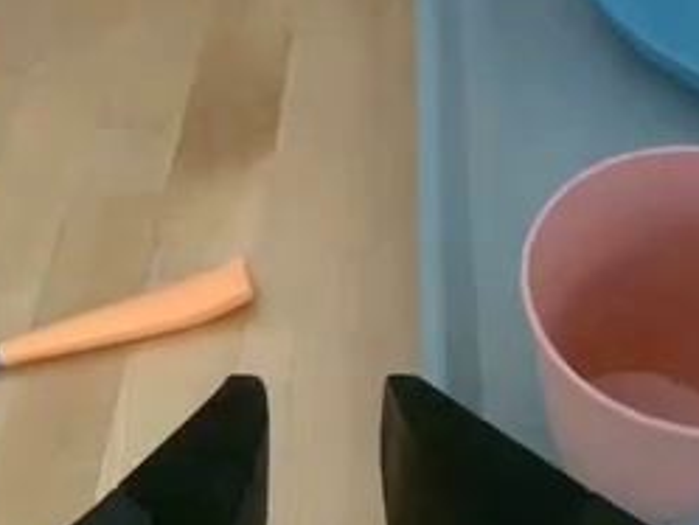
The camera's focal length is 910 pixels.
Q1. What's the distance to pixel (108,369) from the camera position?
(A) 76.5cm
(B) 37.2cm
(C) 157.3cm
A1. B

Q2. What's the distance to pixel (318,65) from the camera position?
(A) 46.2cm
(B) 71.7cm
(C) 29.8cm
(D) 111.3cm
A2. A

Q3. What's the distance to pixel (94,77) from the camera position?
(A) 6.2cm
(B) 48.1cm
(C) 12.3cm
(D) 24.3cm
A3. B

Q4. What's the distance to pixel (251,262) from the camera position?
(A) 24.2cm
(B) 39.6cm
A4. B

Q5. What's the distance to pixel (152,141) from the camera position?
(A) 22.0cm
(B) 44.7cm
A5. B

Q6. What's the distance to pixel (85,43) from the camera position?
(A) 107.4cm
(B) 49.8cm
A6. B

